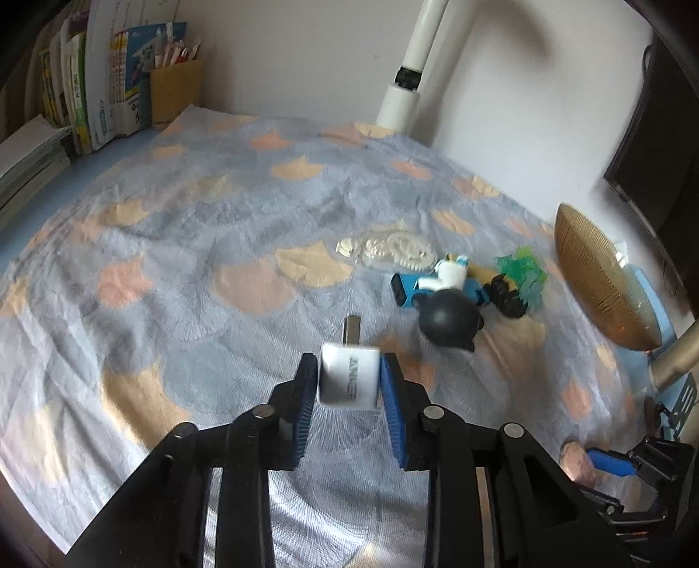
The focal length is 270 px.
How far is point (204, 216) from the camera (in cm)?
19.7
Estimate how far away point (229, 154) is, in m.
0.28
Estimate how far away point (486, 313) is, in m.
0.20
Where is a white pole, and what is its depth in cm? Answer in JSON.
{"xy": [406, 88], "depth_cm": 26.4}
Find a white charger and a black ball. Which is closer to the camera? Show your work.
White charger: pixel (350, 382), depth ≈ 11.2 cm
Black ball: pixel (448, 321), depth ≈ 15.1 cm
Compare the depths: 11.2 < 15.1
Answer: white charger
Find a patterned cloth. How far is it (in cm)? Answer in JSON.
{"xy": [219, 219], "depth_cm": 19.9}
